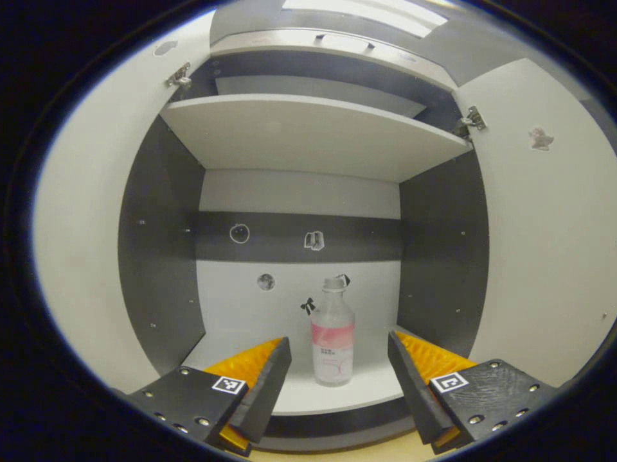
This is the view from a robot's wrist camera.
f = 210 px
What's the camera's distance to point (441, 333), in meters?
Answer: 0.310 meters
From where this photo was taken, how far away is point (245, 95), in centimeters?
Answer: 20.6 centimeters
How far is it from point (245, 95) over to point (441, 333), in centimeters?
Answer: 58.2 centimeters
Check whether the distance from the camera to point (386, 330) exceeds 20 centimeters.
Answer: Yes
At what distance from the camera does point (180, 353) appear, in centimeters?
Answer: 25.5 centimeters
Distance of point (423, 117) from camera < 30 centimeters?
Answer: No
